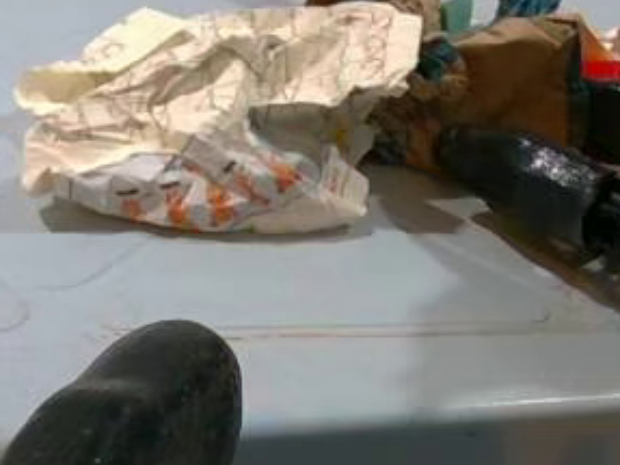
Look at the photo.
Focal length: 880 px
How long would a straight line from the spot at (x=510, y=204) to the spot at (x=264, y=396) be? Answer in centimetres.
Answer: Approx. 12.6 cm
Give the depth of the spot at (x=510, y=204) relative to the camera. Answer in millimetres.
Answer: Approx. 291 mm
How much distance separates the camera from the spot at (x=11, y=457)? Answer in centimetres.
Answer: Approx. 7.1 cm
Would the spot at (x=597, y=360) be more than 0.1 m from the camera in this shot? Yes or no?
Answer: Yes
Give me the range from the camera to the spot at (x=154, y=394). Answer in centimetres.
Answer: Approx. 8.0 cm
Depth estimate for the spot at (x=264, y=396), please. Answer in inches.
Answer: Approx. 8.0 in
